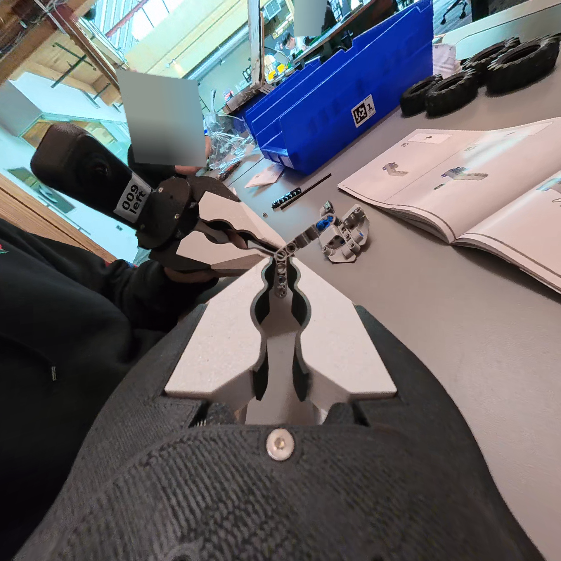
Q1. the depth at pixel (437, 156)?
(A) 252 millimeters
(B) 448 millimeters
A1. A

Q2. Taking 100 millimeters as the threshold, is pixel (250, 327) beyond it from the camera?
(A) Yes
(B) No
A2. B

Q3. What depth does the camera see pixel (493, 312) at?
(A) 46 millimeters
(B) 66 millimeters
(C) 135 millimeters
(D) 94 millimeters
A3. C

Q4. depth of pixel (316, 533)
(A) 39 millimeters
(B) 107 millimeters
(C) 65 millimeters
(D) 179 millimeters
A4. A

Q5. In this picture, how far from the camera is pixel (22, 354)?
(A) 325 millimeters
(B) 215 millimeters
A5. B

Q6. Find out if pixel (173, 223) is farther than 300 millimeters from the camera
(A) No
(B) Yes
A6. A

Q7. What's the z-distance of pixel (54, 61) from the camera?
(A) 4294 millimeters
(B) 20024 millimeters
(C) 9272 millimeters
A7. A

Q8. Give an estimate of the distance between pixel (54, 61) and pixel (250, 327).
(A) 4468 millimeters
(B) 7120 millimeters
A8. B

